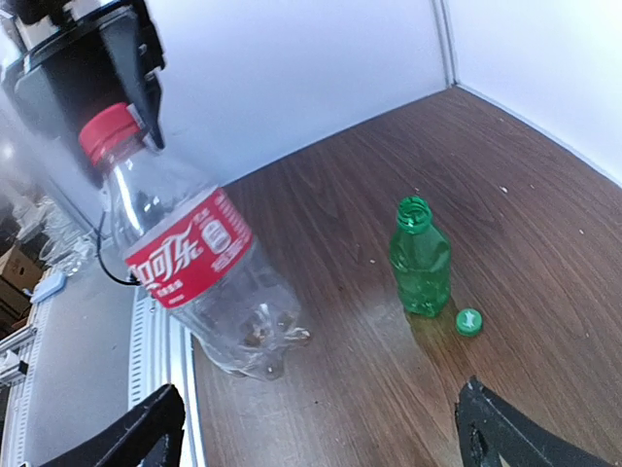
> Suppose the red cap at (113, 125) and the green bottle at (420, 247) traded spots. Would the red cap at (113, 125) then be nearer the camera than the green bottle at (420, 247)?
no
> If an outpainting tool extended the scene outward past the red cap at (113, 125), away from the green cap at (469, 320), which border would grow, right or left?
left
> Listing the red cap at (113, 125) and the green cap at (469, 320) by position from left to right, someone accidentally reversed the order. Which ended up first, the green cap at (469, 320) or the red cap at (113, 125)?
the green cap
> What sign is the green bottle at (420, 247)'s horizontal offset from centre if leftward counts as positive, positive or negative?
negative
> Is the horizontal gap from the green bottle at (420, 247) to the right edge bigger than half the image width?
no
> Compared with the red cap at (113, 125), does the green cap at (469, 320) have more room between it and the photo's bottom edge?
no
